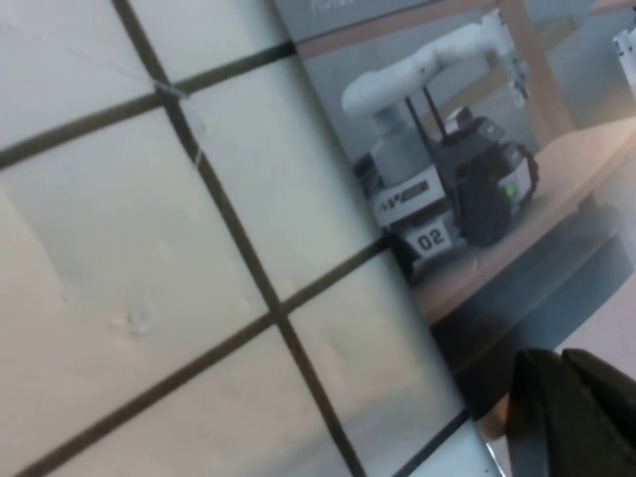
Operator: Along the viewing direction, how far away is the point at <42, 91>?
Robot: I'd say 9.4 cm.
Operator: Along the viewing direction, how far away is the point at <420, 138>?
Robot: I'd say 11.9 cm.
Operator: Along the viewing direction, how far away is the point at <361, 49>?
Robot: I'd say 11.5 cm.
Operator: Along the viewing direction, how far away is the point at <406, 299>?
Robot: I'd say 12.5 cm.
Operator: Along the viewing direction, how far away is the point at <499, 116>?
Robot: I'd say 12.6 cm.
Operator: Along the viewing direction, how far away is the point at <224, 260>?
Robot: I'd say 10.8 cm.
